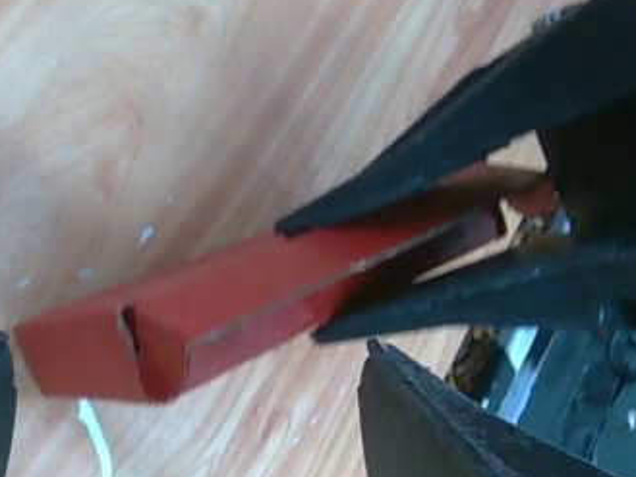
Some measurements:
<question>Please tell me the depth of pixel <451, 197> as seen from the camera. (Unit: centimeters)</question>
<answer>23.8 cm</answer>
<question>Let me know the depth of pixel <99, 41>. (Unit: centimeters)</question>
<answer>28.3 cm</answer>
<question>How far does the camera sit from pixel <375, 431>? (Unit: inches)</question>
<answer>5.3 in</answer>
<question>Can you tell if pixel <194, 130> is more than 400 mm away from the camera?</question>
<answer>Nope</answer>
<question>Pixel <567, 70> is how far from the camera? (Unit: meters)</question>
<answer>0.176 m</answer>
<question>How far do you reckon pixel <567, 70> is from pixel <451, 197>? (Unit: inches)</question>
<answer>2.6 in</answer>
